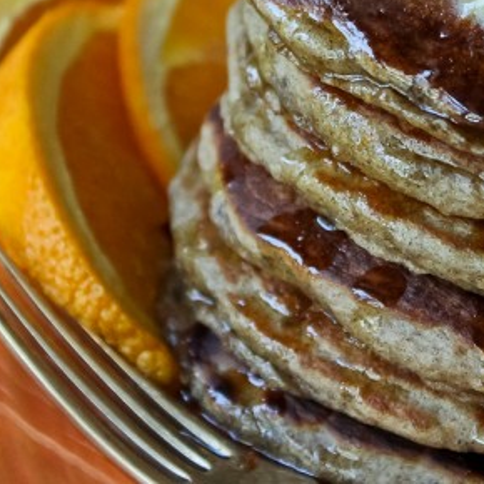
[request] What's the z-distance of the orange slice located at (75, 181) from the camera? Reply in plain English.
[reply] The orange slice located at (75, 181) appears at a camera distance of 324 millimeters.
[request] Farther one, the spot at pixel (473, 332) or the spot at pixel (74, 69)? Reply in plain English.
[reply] Seen from the camera, of the spot at pixel (473, 332) and the spot at pixel (74, 69) the further one is the spot at pixel (74, 69).
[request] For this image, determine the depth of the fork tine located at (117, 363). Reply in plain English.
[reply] The fork tine located at (117, 363) has a depth from the camera of 308 millimeters.
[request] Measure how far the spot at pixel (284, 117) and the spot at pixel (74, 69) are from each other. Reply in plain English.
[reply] Measured in 3D, the distance from the spot at pixel (284, 117) to the spot at pixel (74, 69) is 59 millimeters.
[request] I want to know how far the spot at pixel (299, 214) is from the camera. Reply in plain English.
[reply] The z-distance from the camera to the spot at pixel (299, 214) is 296 millimeters.
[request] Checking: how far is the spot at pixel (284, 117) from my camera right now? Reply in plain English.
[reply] Judging by eye, the spot at pixel (284, 117) is 296 millimeters from the camera.
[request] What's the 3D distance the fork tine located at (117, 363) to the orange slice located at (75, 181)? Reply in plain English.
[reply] The distance separating the fork tine located at (117, 363) and the orange slice located at (75, 181) is roughly 30 millimeters.
